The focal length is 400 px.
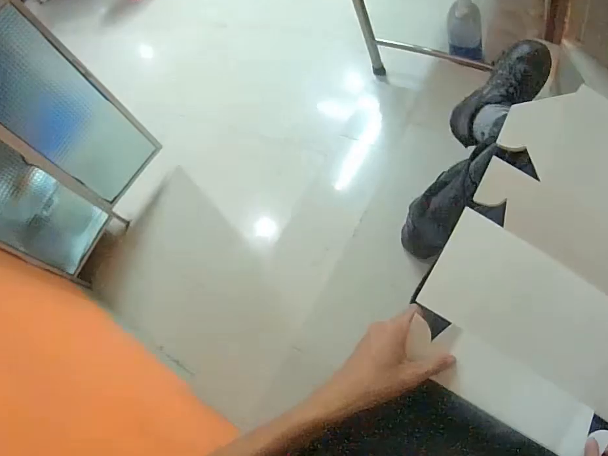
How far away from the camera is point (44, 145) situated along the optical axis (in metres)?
1.14

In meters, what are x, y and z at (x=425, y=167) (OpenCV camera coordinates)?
(0.290, -0.145, 0.925)

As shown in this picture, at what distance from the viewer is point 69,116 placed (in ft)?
3.83

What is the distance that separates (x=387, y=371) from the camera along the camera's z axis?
1.136 ft

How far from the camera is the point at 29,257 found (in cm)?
118.4

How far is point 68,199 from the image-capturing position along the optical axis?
128.9 cm

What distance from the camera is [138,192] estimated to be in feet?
5.15

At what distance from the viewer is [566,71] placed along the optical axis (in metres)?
0.57

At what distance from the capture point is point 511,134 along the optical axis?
1.182 ft

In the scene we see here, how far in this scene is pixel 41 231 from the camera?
122.0cm

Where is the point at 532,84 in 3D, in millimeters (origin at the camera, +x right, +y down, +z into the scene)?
(418, -262, 613)

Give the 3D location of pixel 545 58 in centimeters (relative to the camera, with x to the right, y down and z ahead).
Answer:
(45.7, -32.0, 60.6)
